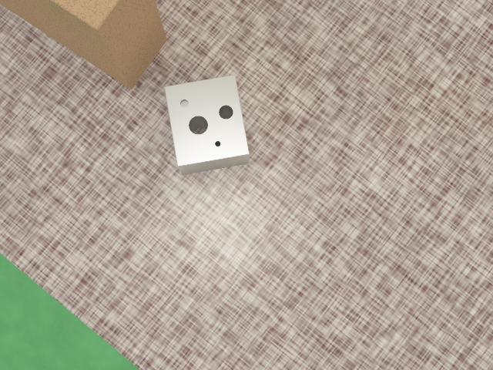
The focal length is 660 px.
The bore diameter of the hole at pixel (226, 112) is 10 mm.
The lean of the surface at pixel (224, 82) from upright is 90 degrees.
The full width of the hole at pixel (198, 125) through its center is 14 mm.
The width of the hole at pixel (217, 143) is 4 mm.
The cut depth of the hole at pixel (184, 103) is 4 mm.
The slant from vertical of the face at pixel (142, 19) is 0 degrees.
